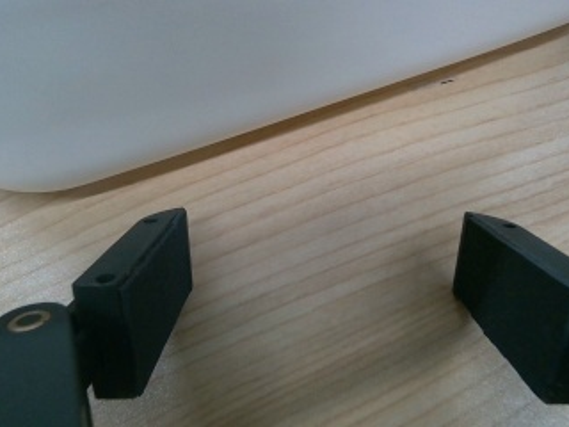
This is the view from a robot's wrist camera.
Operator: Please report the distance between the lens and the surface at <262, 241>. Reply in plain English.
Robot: The z-distance from the camera to the surface at <262, 241> is 11.3 centimeters.
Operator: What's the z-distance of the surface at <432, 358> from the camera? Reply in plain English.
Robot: The estimated depth of the surface at <432, 358> from the camera is 9.7 centimeters.
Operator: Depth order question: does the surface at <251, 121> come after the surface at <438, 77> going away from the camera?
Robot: no
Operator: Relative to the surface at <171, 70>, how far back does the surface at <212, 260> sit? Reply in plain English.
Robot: The difference in camera distance, the surface at <212, 260> minus the surface at <171, 70>, is 2.0 centimeters.
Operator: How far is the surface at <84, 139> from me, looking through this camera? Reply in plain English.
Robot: Along the camera's viewing axis, the surface at <84, 139> is 9.6 centimeters out.
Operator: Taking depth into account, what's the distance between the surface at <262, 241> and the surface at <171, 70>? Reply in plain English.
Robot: The surface at <262, 241> and the surface at <171, 70> are 5.1 centimeters apart.
